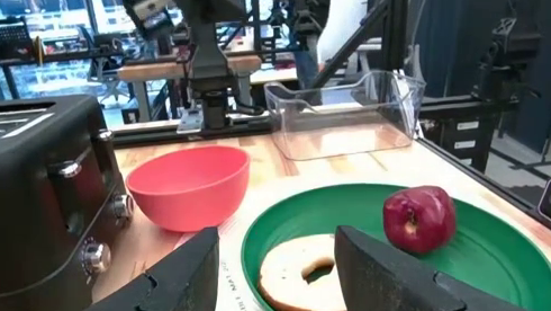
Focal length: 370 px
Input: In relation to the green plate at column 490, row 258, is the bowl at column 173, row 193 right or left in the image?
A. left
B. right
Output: A
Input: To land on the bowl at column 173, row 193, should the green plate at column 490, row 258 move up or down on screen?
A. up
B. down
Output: A
